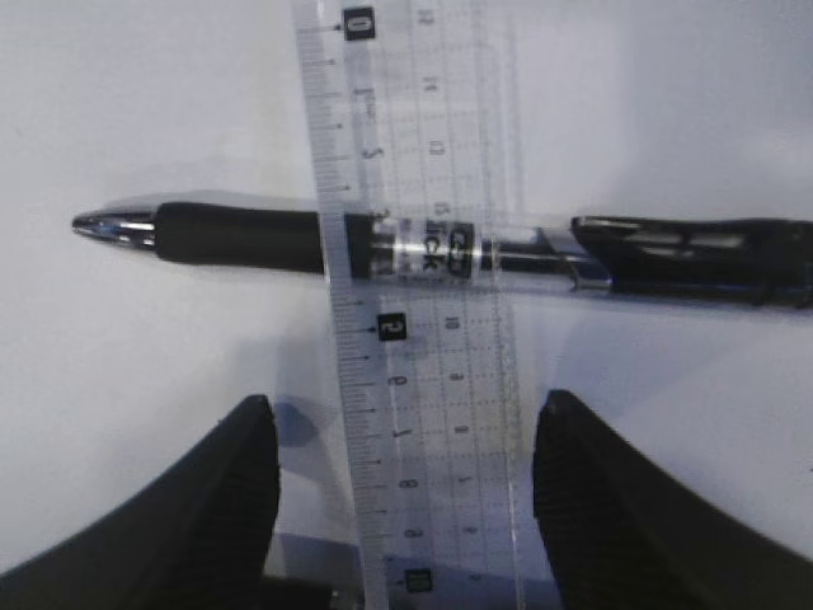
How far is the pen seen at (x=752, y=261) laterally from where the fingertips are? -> 2.4 in to the right.
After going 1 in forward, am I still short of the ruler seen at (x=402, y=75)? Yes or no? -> No.
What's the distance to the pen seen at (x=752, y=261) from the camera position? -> 4.3 in.
